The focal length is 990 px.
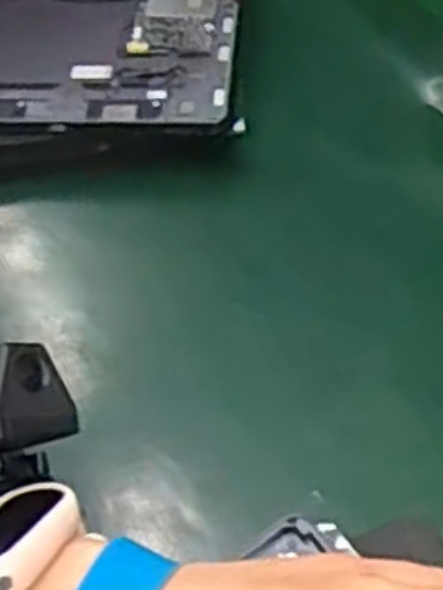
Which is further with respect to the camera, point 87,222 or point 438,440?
point 87,222

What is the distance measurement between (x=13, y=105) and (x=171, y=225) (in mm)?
99

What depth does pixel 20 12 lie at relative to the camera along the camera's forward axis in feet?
1.798

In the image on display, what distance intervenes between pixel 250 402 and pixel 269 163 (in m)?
0.122

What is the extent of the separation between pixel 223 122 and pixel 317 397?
0.477 feet

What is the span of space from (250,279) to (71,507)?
0.670 ft

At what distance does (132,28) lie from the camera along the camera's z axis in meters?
0.527

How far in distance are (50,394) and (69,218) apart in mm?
203

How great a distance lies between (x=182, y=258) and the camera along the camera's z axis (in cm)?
47.7

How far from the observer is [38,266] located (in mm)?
479

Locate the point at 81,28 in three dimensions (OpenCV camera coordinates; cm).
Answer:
(-7.5, -14.3, 52.4)

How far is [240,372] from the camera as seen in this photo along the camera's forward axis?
1.466 ft

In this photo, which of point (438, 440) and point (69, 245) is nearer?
point (438, 440)

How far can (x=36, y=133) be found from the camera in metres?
0.485

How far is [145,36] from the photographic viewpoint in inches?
20.58

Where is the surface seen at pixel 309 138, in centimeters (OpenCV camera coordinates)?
(4.4, -7.9, 49.0)

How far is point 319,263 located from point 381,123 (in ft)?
0.299

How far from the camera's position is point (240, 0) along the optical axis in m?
0.543

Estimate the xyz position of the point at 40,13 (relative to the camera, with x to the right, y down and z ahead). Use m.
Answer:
(-0.100, -0.156, 0.544)

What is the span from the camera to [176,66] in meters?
0.513
